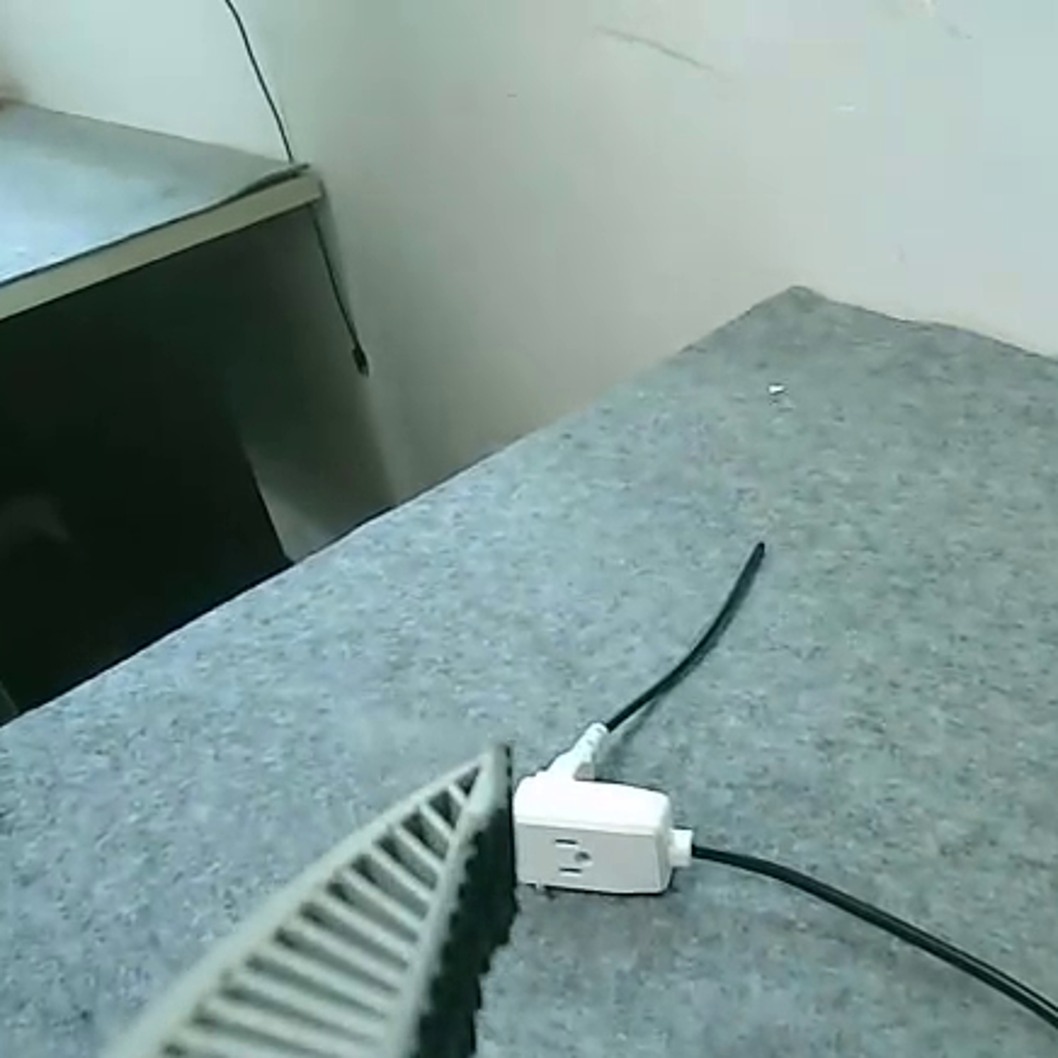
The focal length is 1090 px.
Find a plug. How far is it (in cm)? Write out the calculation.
Position in the image: (588, 835)
Endpoints: (595, 892), (606, 786)
Size in the image = √((606 - 595)² + (892 - 786)²) = 107 px
Actual size ≈ 3.2 cm
Depth = focal length × actual size / size in the image = 1090 × 3.2 / 107 = 32.6 cm
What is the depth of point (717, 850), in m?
0.342
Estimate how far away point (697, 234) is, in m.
0.711
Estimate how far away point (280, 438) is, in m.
1.496
